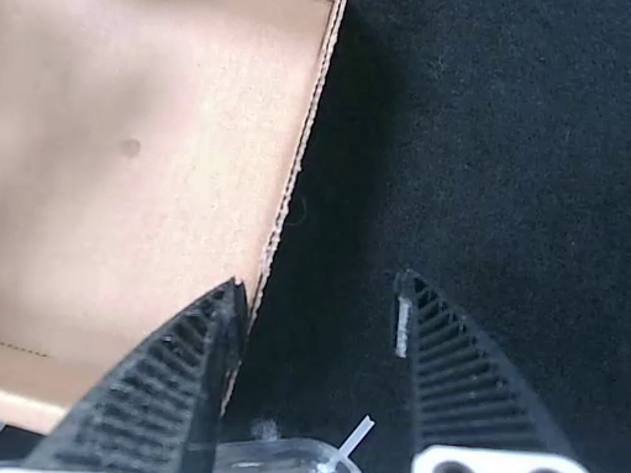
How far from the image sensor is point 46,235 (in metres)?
0.168

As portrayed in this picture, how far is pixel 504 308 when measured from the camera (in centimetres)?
18.2

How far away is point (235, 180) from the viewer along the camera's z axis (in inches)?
7.04

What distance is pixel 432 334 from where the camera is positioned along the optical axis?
0.112 m

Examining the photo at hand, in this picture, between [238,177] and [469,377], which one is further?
[238,177]

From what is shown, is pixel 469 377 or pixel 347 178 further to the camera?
pixel 347 178

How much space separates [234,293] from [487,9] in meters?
0.145

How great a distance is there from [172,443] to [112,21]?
16.0 cm

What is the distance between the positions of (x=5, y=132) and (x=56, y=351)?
77 mm

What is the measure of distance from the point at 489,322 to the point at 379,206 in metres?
0.051

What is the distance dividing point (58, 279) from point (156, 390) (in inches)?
3.38

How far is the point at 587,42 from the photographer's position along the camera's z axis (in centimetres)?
20.2

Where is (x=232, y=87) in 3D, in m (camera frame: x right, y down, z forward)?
(-0.027, -0.049, 0.181)

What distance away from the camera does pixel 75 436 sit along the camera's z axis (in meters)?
0.087

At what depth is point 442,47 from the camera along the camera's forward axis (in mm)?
200

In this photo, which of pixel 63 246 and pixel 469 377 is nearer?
pixel 469 377

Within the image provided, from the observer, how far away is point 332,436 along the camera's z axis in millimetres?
175

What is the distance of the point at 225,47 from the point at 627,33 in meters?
0.145

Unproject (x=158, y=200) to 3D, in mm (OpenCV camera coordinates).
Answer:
(-49, -11, 173)

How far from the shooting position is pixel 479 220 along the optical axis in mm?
186

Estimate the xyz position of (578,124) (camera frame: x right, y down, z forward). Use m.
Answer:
(0.091, -0.039, 0.195)
